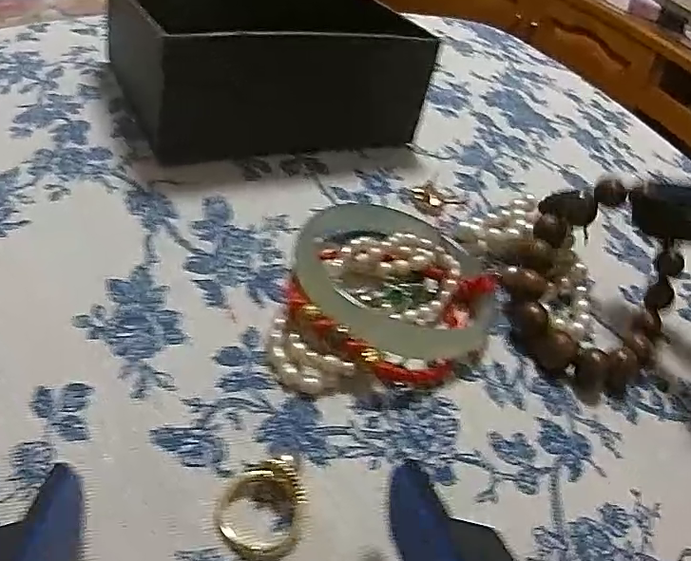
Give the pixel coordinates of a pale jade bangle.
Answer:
(390, 336)

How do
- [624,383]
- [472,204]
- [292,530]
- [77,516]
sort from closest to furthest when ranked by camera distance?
[77,516] → [292,530] → [624,383] → [472,204]

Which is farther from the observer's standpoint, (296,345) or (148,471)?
(296,345)

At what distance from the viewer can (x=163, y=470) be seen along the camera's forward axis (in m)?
0.131

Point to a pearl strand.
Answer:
(314, 364)

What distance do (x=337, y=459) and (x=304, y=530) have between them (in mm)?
22

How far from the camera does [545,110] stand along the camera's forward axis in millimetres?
383

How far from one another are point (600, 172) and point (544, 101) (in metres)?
0.094

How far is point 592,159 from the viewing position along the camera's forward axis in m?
0.340

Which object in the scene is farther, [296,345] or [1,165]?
[1,165]

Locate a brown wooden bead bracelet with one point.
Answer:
(561,334)

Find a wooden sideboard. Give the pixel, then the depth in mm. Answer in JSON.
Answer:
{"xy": [570, 11], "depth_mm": 1341}

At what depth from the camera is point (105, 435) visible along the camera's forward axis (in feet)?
0.440

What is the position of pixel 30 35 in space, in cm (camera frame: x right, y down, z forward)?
(-19.6, -16.6, 31.8)

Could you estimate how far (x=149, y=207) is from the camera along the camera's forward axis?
20.5 cm

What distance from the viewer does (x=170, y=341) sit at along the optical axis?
0.531 feet

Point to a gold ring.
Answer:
(261, 510)

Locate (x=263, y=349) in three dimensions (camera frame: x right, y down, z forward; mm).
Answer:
(-24, 20, 168)

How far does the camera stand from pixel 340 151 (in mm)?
266

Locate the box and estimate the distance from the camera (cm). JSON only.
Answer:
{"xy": [276, 97], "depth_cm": 22.8}

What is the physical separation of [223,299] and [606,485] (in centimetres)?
13.4

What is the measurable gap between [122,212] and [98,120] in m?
0.076

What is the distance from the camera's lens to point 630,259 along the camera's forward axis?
10.33 inches
